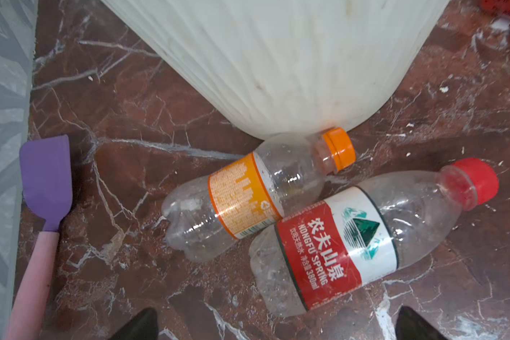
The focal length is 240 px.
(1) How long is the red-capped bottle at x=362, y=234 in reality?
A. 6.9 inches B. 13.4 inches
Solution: A. 6.9 inches
